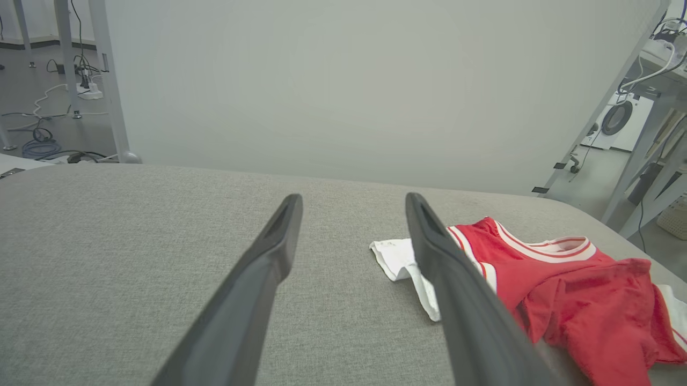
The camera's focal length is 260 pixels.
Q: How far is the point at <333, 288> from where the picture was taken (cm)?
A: 24.9 centimeters
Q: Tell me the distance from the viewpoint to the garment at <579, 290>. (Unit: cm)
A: 26.5 centimeters
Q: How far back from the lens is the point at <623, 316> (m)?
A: 0.247 meters
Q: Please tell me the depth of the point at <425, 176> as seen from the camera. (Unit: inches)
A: 29.1 inches
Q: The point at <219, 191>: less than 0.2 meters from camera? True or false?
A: false
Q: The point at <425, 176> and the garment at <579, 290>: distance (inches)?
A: 19.4 inches
